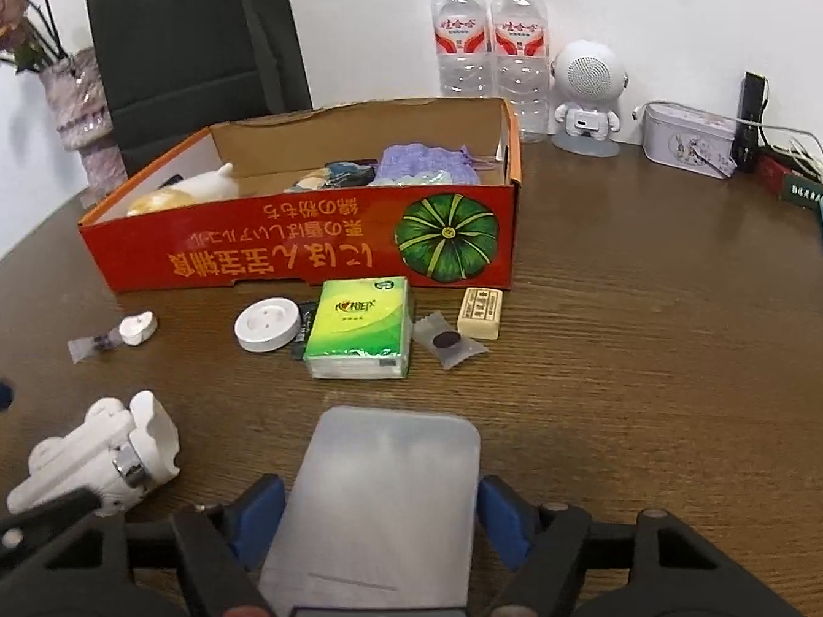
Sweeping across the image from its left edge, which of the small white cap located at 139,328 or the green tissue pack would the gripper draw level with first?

the small white cap

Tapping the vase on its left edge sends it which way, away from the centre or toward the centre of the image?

toward the centre

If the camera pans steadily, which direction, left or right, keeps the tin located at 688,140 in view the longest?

right

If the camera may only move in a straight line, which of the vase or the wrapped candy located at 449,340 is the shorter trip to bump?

the wrapped candy

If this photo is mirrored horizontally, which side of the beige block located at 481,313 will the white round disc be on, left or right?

right

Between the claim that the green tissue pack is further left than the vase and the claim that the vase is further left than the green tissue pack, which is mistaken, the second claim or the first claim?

the first claim

